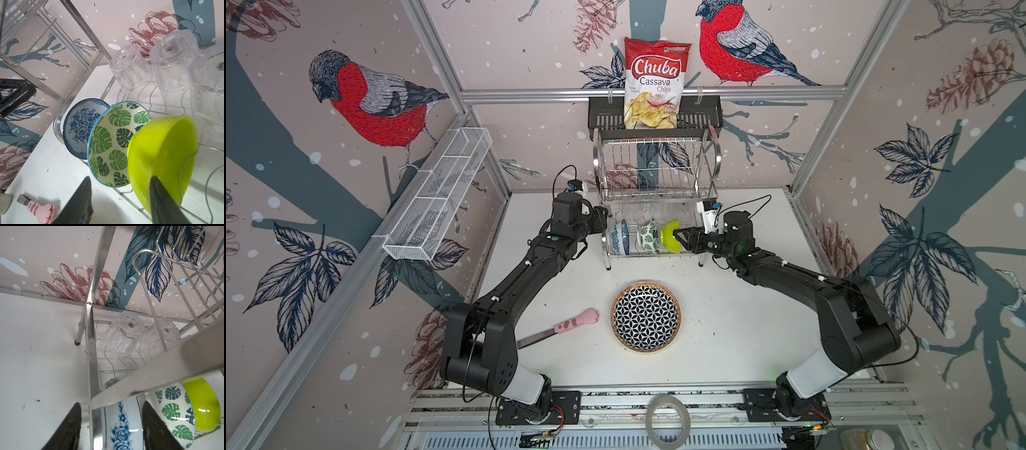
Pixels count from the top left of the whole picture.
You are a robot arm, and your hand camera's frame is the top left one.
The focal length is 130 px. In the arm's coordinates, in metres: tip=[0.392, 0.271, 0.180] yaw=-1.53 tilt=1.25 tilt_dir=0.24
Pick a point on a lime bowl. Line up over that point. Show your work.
Lime bowl: pixel (161, 147)
Where the gripper would land: (139, 191)
Gap right in the picture ≈ 0.031 m
Gap up in the picture ≈ 0.027 m
Picture right, in the arm's axes = (cos(yaw), sin(yaw)) = (cos(-1.53), sin(-1.53)) = (0.041, -0.999)
Picture up, in the arm's axes = (-sin(yaw), cos(yaw)) = (0.999, 0.041)
Move = gap right · picture right + gap up · picture up = 0.031 · (0.041, -0.999) + 0.027 · (0.999, 0.041) = (0.028, -0.030) m
Target = tip + move = (0.392, 0.271) + (0.028, -0.030) = (0.420, 0.241) m
Distance to move = √(0.028² + (-0.030)²) = 0.041 m
Lined up to begin with (within 0.02 m)? 0.041 ≥ 0.02, so no
